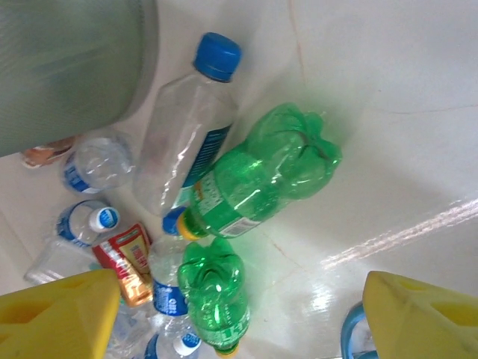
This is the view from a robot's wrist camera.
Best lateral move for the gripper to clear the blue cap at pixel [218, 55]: right.
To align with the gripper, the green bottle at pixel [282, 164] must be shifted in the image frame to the left.
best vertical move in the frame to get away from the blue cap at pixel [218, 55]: down
